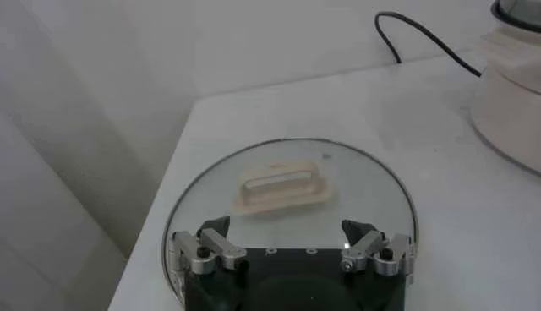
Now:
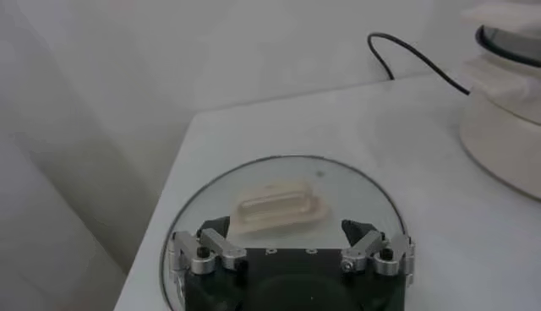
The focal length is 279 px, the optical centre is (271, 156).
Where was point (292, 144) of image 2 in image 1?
[296, 127]
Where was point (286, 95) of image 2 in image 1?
[290, 79]
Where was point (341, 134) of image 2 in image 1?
[346, 117]
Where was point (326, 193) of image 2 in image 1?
[332, 175]
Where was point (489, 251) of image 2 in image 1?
[503, 232]
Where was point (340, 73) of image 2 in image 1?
[345, 55]
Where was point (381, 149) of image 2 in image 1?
[389, 131]
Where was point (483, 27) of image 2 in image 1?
[500, 0]
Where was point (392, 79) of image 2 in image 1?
[399, 62]
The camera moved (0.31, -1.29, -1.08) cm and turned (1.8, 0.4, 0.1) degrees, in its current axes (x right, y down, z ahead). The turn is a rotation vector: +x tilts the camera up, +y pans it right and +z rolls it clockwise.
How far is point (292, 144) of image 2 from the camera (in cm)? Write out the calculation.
Same point in image 1: (296, 127)
Lens distortion: small
With the camera's turn undone = (296, 127) rotated by (-1.8, -0.4, -0.1) degrees = (294, 136)
Shift in y = 136 - 144 = -8 px, too small to triangulate
Depth ≈ 47.0 cm
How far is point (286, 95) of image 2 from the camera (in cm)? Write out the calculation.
Same point in image 1: (290, 79)
Lens distortion: small
With the camera's turn undone = (290, 79) rotated by (-1.8, -0.4, -0.1) degrees = (288, 88)
Shift in y = 88 - 95 = -7 px, too small to triangulate
Depth ≈ 62.1 cm
